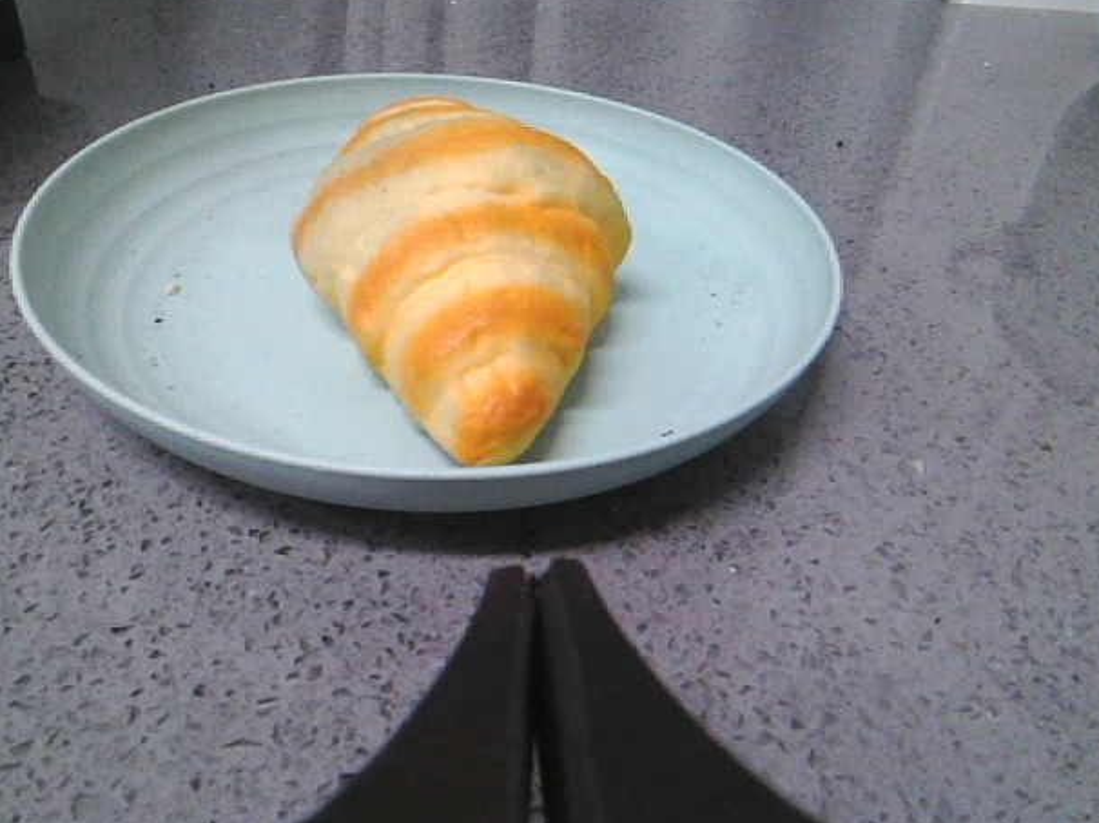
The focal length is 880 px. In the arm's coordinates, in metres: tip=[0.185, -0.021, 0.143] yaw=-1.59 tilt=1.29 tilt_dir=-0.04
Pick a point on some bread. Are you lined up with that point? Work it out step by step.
Bread: pixel (463, 274)
Where the gripper would land if it went straight down: (534, 789)
Gap right in the image ≈ -0.016 m
Gap up in the image ≈ 0.094 m
Image right, in the arm's axes = (cos(yaw), sin(yaw)) = (cos(-1.59), sin(-1.59)) = (-0.019, -1.000)
Image up, in the arm's axes = (-sin(yaw), cos(yaw)) = (1.000, -0.019)
Move = gap right × image right + gap up × image up = -0.016 × (-0.019, -1.000) + 0.094 × (1.000, -0.019) = (0.094, 0.014) m
New position = tip + move = (0.185, -0.021) + (0.094, 0.014) = (0.279, -0.007) m
Length of the move = √(0.094² + 0.014²) = 0.095 m
Lined up (within 0.02 m)? 0.095 ≥ 0.02, so no
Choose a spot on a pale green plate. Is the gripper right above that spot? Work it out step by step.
Pale green plate: pixel (717, 356)
Where the gripper would land if it went straight down: (534, 789)
Gap right in the image ≈ 0.049 m
Gap up in the image ≈ 0.115 m
Image right, in the arm's axes = (cos(yaw), sin(yaw)) = (cos(-1.59), sin(-1.59)) = (-0.019, -1.000)
Image up, in the arm's axes = (-sin(yaw), cos(yaw)) = (1.000, -0.019)
Move = gap right × image right + gap up × image up = 0.049 × (-0.019, -1.000) + 0.115 × (1.000, -0.019) = (0.114, -0.051) m
New position = tip + move = (0.185, -0.021) + (0.114, -0.051) = (0.299, -0.072) m
Length of the move = √(0.114² + (-0.051)²) = 0.125 m
Lined up (within 0.02 m)? 0.125 ≥ 0.02, so no
